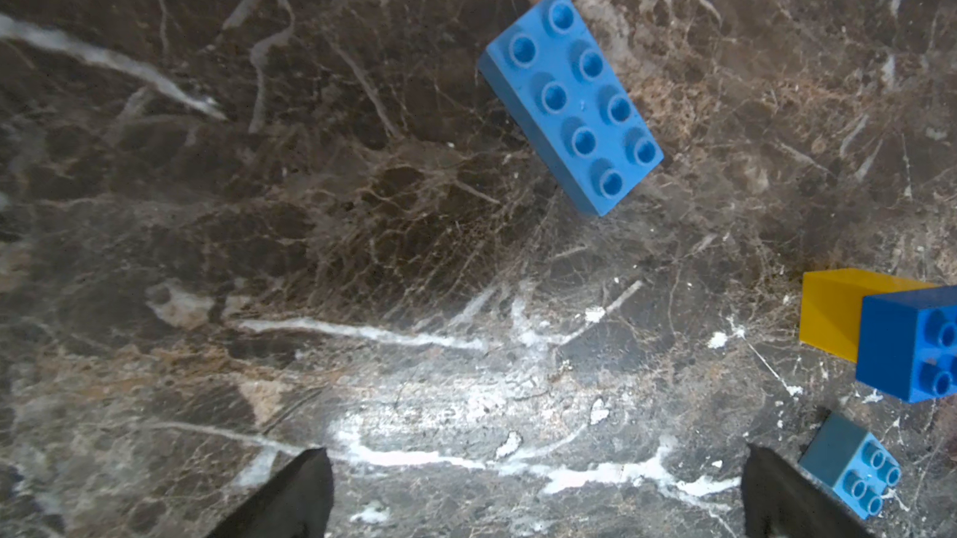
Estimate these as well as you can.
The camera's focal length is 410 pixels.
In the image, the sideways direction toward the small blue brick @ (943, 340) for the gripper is right.
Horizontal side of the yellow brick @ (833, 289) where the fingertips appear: left
